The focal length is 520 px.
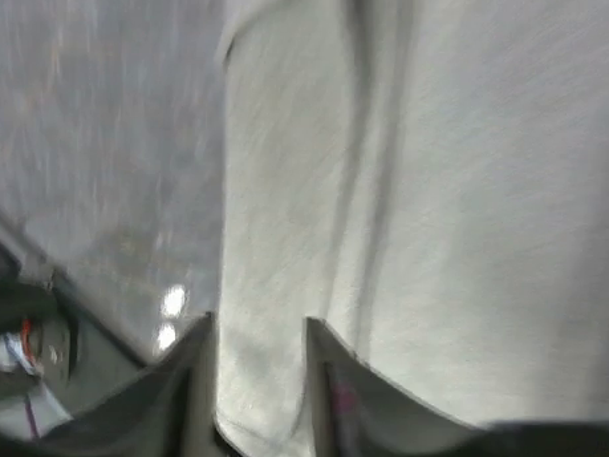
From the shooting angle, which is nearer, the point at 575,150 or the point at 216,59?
the point at 575,150

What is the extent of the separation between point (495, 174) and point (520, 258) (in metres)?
0.031

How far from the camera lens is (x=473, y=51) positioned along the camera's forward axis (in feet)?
0.608

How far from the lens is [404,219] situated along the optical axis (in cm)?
21.2

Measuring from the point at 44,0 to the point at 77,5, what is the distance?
0.152ft

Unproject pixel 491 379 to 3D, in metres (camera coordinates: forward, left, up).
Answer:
(0.199, -0.071, -0.057)

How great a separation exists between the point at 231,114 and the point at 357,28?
8.1 cm

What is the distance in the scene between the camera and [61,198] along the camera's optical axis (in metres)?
0.394

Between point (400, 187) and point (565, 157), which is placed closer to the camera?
point (565, 157)

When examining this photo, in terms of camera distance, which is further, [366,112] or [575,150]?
[366,112]

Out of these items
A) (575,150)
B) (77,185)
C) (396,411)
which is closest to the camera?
(396,411)

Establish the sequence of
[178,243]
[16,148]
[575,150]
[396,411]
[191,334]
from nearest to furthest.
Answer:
[396,411] → [191,334] → [575,150] → [178,243] → [16,148]

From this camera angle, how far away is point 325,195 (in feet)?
0.767

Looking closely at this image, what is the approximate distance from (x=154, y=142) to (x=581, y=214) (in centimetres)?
22.8

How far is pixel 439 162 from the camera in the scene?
19.9 centimetres

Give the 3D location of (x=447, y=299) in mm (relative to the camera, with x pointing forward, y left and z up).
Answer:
(206, -56, -28)

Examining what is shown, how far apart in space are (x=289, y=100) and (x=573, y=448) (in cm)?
21.8

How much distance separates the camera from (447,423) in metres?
0.078

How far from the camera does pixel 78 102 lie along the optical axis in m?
0.354

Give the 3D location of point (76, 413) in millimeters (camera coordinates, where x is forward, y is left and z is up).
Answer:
(439, 203, -165)

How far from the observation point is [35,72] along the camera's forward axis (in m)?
0.386

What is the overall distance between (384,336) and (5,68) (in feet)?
1.262

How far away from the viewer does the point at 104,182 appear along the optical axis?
1.149 feet
